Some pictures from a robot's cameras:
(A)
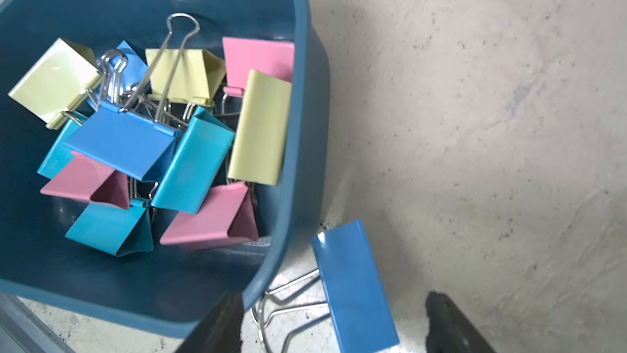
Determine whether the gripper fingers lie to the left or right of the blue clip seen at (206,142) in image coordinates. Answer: Right.
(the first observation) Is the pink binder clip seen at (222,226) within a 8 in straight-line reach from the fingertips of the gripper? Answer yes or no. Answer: Yes.
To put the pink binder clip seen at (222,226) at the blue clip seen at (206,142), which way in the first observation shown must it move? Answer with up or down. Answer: Up.
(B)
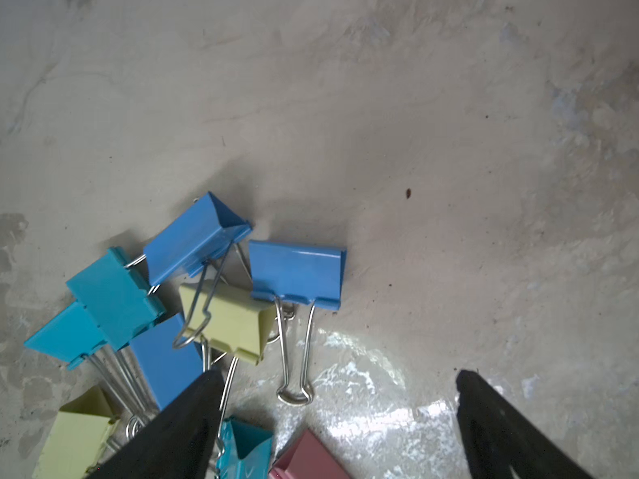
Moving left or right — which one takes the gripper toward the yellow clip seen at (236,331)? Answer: Left.
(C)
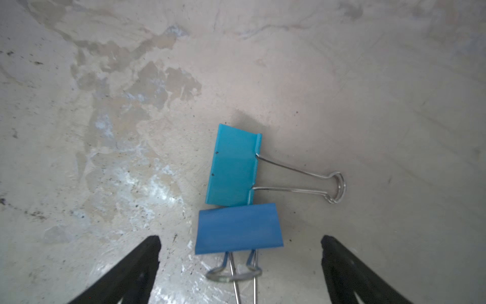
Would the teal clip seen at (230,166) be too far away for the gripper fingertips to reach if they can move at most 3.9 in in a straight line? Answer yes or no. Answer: No.
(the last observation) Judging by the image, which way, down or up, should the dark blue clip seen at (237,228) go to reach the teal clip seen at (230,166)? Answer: Up.
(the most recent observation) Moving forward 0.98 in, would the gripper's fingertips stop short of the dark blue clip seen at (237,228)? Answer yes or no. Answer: No.
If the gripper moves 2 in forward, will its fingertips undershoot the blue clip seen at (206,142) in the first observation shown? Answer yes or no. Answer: Yes.
